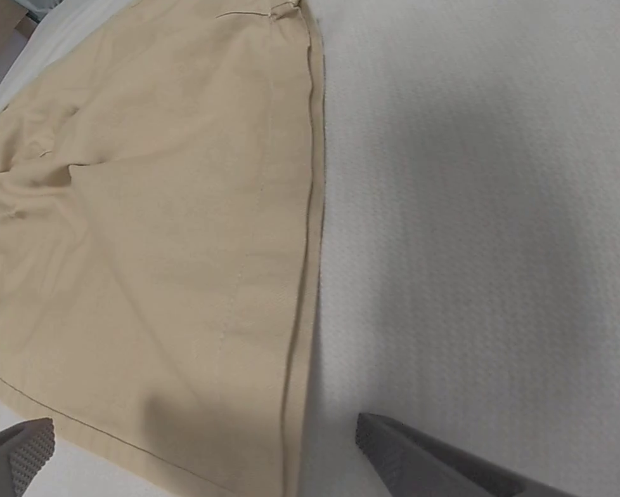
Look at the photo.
depth order point <488, 307> vs point <97, 168> - farther = point <97, 168>
foreground pick, point <17, 10> vs point <437, 206> = point <437, 206>
measured depth of point <380, 442> (inches) = 2.9
viewer distance to point <122, 128> (inches) = 6.3
Euclidean distance point <122, 128> to point <488, 307> (inches) = 7.5
real distance point <17, 10> to point <452, 355> (inches) = 63.8
measured depth of point <452, 355> (inches) = 3.5
